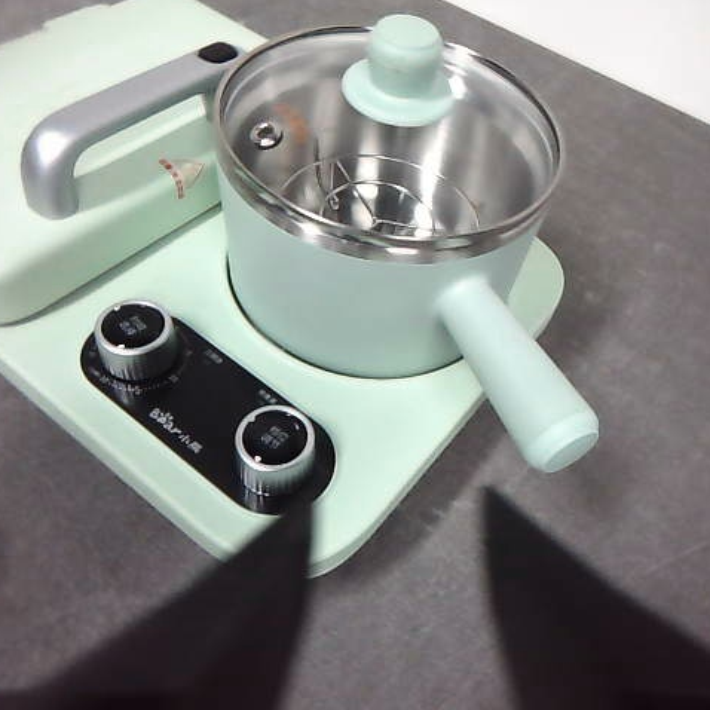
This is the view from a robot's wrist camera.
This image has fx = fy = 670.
### lateral offset of the chrome handle at pixel (73,129) from the gripper fingers? No need to be exact.
144 mm to the left to line up with the chrome handle at pixel (73,129).

### In gripper coordinates, how is the lid at pixel (382,141) offset from the fingertips? No need to be exact.
Go 7 mm to the left, 51 mm up and 213 mm forward.

### Which vertical way does the arm shift, in its camera's picture, to aim straight at the chrome handle at pixel (73,129)?
It has to go up to point at the chrome handle at pixel (73,129).

### Approach-axis distance from fingertips to the chrome handle at pixel (73,129), please. No need to be exact.
Looks like 211 mm.

